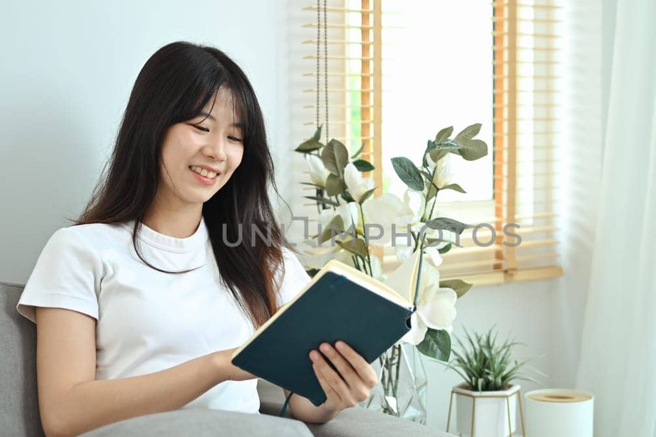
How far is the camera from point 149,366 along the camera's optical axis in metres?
1.58

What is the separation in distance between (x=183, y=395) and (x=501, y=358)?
944 mm

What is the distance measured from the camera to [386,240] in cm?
212

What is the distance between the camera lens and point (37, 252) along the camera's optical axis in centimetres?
197

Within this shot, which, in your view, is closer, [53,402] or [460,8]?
[53,402]

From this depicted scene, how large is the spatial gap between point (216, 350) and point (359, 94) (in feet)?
3.07

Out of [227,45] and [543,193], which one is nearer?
[227,45]

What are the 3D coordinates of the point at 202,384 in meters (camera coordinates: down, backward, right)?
(0.25, -1.45, -0.19)

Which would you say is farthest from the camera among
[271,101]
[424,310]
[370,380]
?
[271,101]

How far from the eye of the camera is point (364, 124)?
2.38 metres

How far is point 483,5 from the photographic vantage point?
8.47ft

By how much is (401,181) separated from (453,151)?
1.03 ft

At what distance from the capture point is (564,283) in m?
2.74

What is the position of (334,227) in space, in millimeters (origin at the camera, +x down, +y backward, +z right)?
(19, -1963, 13)

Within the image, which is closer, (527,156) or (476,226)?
(476,226)

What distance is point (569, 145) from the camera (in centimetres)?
273

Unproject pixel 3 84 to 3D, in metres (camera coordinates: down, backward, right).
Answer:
(-0.27, -1.91, -0.64)

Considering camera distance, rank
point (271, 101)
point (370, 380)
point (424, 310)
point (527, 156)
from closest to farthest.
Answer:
point (370, 380) → point (424, 310) → point (271, 101) → point (527, 156)

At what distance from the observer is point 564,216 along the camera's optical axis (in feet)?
8.98

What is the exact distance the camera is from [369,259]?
2.01 metres

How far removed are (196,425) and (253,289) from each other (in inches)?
22.2

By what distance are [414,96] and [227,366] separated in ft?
4.05

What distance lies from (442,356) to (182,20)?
924mm
